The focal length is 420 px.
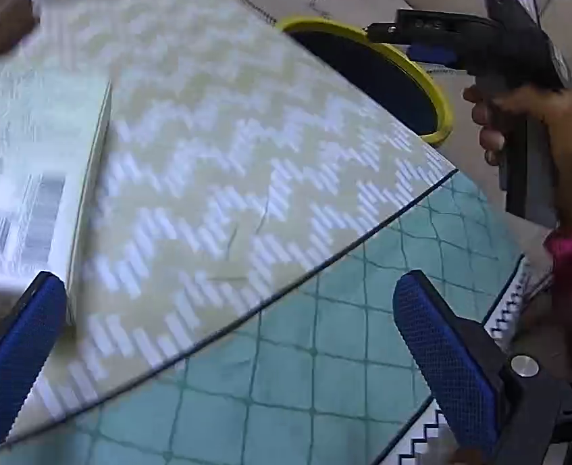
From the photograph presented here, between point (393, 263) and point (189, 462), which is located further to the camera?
point (393, 263)

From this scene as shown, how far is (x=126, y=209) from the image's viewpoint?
0.572 feet

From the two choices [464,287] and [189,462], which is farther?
[464,287]

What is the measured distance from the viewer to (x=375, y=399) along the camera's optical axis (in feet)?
0.546

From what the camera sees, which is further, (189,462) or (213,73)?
(213,73)

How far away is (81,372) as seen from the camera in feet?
0.427

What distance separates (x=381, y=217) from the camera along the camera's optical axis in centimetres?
23.1

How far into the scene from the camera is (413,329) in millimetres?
110

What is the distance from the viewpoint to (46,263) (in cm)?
11.3

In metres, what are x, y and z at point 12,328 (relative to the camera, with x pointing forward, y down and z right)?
(0.077, 0.024, -0.060)

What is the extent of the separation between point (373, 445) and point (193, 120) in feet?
0.624

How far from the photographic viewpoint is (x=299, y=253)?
19.7 cm

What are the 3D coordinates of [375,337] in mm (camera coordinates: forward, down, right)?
(185, 49, 42)

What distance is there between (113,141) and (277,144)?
0.308ft

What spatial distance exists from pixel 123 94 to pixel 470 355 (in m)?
0.216

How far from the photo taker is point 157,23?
0.274 metres

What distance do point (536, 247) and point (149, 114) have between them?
85.9 cm

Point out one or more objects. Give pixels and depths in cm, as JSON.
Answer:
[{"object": "flat white box", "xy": [4, 193], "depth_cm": 12.1}, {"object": "table", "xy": [227, 140], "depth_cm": 22.5}]
